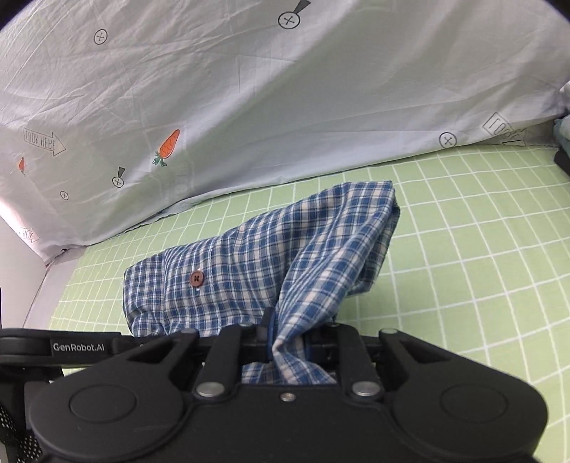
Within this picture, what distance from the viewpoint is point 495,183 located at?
0.883 feet

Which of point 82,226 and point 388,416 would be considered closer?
point 388,416

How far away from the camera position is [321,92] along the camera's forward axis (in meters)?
0.32

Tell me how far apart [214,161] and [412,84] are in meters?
0.33

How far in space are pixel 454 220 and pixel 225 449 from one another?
307 mm

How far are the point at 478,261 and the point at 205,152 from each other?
0.41 metres

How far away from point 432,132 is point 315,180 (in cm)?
19.7

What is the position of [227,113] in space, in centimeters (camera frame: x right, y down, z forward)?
(-9.2, -19.6, 34.3)

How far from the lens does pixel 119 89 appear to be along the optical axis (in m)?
0.30

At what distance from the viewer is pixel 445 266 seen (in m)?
0.23

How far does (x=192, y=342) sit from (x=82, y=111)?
0.47 metres

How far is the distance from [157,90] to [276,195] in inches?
9.93

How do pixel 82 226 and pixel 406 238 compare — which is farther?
pixel 82 226

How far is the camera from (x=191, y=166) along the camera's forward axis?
409 millimetres

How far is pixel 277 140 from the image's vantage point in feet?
1.26

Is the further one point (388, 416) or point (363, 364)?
point (363, 364)

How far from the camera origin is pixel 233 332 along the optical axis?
87 millimetres

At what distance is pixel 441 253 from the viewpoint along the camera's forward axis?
0.24 meters

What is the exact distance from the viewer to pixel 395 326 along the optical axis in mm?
214

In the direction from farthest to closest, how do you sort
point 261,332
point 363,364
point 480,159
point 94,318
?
point 94,318
point 480,159
point 261,332
point 363,364

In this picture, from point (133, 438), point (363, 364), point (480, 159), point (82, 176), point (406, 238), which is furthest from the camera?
point (82, 176)

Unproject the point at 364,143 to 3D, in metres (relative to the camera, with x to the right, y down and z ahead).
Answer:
(0.111, -0.157, 0.365)

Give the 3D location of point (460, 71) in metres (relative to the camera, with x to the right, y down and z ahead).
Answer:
(0.237, -0.246, 0.251)
